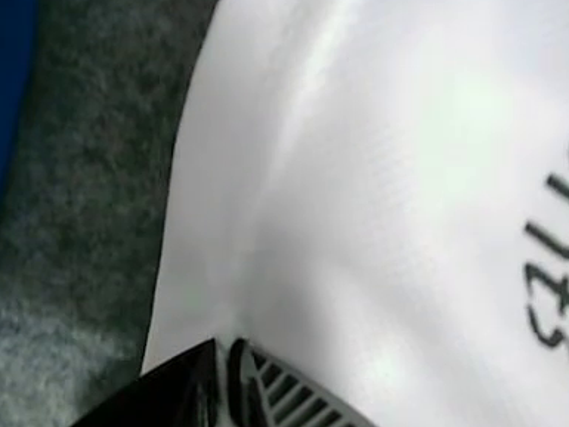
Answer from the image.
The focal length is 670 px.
| lens-to-white shirt at (432, 173) distance (inches) | 4.7 |
| sensor-to-point (123, 290) distance (inches) | 4.8 |
| point (429, 417) camera range (inches) | 4.9 |
| point (48, 266) distance to camera (inches) | 4.8 |
| viewer distance to point (246, 373) (inches) | 4.4 |
